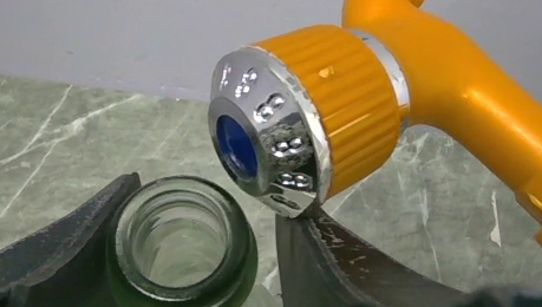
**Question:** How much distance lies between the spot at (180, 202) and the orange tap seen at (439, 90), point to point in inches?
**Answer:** 2.5

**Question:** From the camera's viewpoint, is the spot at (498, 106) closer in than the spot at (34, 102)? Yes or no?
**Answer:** Yes

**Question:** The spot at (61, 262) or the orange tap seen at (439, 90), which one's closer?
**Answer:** spot at (61, 262)

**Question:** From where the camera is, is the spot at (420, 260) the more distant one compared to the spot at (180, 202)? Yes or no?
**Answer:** Yes

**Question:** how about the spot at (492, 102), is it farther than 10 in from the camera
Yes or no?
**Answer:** No

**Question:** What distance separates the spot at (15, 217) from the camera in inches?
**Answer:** 15.9

